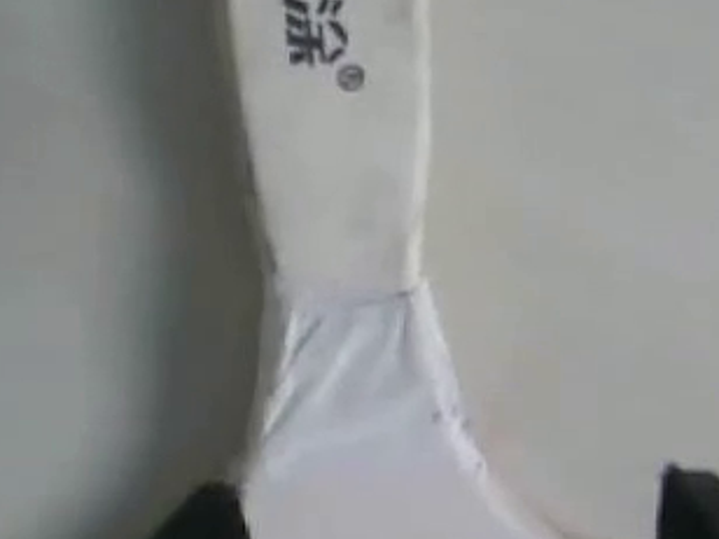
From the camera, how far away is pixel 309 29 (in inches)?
5.46

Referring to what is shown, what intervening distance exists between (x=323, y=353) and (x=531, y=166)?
0.04 meters

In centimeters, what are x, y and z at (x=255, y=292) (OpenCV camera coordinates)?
(-1.4, 0.3, 16.0)

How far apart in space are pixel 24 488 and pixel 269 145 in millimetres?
65

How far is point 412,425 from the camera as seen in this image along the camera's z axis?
15.8 centimetres

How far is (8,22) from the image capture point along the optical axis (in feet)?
0.47

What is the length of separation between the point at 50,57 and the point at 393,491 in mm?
74

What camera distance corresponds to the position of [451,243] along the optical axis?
0.16 meters

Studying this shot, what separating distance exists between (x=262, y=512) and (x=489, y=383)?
37 mm

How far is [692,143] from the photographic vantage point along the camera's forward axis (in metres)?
0.16

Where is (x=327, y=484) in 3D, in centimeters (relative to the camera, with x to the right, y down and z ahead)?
(-0.4, 3.0, 16.0)

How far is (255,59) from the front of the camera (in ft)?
0.46

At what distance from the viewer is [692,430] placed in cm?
17.3

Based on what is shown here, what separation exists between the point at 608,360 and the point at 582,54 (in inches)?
1.81

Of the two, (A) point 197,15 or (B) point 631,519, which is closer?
(A) point 197,15

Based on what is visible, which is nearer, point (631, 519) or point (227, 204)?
point (227, 204)

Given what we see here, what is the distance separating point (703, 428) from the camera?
17.3cm

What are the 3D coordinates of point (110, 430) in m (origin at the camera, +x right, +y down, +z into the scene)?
(-0.035, 0.023, 0.167)

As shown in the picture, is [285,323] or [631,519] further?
[631,519]

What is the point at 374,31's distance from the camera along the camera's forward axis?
139mm

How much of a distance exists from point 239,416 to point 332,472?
1.7cm
